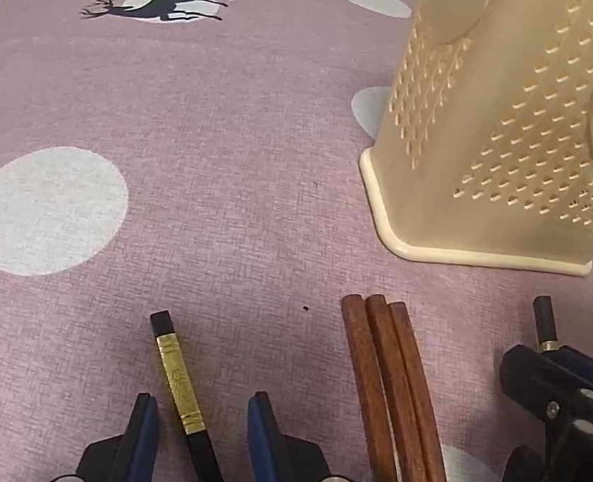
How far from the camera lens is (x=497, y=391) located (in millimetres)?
149

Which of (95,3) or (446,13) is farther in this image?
(95,3)

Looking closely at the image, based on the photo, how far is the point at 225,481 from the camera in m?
0.112

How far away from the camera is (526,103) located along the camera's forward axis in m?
0.115

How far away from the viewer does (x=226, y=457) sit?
117mm

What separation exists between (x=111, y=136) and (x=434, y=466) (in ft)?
0.622

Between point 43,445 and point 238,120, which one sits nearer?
point 43,445

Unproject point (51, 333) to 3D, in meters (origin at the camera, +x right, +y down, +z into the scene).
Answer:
(-0.080, 0.030, 0.126)

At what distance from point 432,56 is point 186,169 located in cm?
11.0

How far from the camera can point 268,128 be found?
0.209m

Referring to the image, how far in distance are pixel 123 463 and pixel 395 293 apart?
118mm

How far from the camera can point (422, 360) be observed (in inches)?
5.93

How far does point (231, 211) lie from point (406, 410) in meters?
0.099

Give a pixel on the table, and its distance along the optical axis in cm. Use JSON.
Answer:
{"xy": [130, 116], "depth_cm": 19.8}

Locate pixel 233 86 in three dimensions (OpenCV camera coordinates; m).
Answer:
(-0.031, -0.084, 0.226)

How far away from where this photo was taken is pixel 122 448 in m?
0.080

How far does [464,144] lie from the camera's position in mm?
131

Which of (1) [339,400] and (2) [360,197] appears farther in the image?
(2) [360,197]
